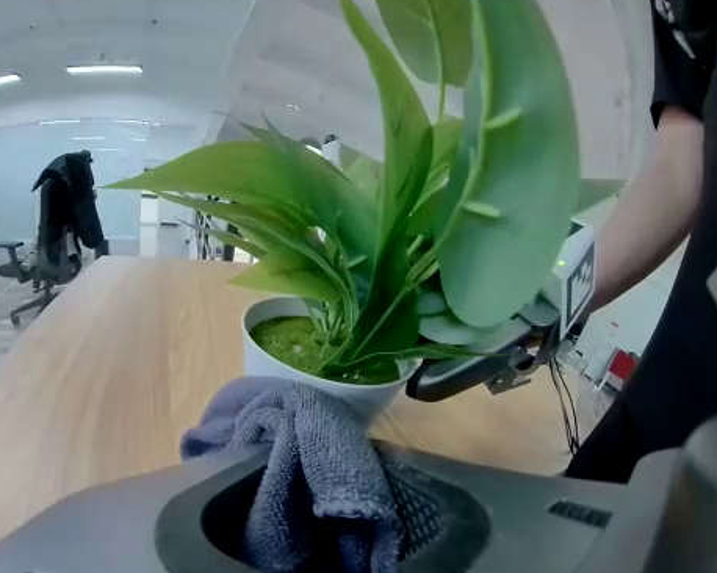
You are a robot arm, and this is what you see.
The spot at (x=149, y=133) is it farther from camera than the spot at (x=288, y=118)? (Y/N)
Answer: N.
From this vantage point, how far off is the spot at (x=105, y=434)?
Answer: Roughly 9.0 cm.
What is the depth value of the spot at (x=451, y=382)?
Answer: Maybe 15.1 cm.
Work out how far the spot at (x=130, y=421) is from the camera's viewpoint.
Answer: About 11.2 cm from the camera.
Find the distance between the spot at (x=248, y=115) and the camera.
Answer: Depth: 448.6 cm.
How far off is the spot at (x=130, y=409) from whoever took this picture?
Answer: Looks like 12.1 cm.
The spot at (x=105, y=434) is how far from the spot at (x=288, y=118)?
Answer: I get 616.0 cm.
